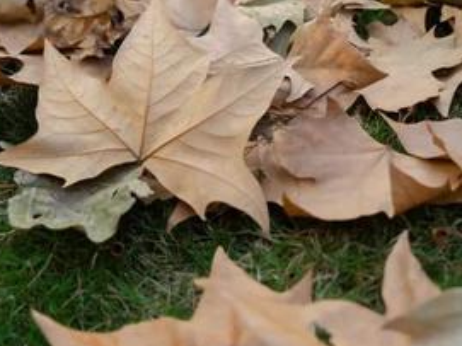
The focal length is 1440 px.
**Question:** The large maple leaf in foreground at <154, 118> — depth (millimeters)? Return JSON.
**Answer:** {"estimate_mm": 854}

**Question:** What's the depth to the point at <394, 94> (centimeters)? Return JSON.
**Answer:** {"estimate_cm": 91.5}

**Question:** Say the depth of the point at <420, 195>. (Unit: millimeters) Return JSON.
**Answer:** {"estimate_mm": 827}

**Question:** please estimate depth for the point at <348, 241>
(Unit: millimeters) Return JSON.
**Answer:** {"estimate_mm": 839}

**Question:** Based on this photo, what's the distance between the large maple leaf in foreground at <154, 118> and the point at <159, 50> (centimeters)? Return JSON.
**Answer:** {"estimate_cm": 4.5}

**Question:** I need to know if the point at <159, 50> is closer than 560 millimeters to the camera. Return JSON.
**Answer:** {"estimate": false}

